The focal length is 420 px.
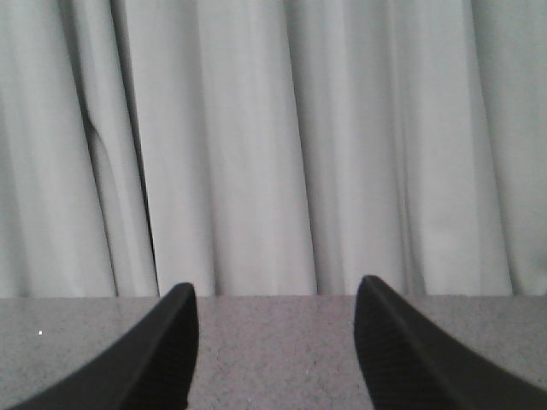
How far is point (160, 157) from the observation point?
25.45 inches

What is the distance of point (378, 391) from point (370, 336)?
0.01 metres

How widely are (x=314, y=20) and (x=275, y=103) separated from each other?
0.13 m

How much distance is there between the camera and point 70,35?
2.221 feet

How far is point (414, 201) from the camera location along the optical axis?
2.096 ft

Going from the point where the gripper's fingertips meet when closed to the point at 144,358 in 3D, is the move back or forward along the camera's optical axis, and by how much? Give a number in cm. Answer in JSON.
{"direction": "back", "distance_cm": 4.0}

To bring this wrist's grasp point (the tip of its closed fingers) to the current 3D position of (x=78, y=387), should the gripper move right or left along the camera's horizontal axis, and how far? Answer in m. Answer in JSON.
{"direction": "left", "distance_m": 0.033}

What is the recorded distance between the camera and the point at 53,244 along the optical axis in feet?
2.36

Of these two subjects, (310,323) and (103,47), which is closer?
(310,323)

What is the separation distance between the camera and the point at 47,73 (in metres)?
0.66

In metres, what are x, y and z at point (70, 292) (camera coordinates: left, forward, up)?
(0.353, 0.722, -0.165)

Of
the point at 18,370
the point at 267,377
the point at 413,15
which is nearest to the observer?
the point at 267,377

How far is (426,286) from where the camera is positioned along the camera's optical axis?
0.65 metres

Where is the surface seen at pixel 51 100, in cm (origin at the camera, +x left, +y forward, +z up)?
(35.2, 66.0, 15.0)

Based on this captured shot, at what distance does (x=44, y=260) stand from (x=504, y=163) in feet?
2.47

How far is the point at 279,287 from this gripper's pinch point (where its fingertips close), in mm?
562

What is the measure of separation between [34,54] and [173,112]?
0.23 metres

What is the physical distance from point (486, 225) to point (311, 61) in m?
0.35

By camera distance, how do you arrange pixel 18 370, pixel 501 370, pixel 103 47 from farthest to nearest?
pixel 103 47
pixel 18 370
pixel 501 370

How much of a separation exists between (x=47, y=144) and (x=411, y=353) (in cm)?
72.4

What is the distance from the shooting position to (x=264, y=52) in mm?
606

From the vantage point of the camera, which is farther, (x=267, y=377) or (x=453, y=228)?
(x=453, y=228)

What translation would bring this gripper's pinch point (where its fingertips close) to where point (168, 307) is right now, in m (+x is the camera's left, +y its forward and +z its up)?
(0.026, -0.020, 0.006)

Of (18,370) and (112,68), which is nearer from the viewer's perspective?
(18,370)

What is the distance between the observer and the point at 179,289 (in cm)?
10.7

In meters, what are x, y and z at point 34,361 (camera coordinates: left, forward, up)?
(0.303, 0.527, -0.207)

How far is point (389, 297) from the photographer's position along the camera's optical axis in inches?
3.85
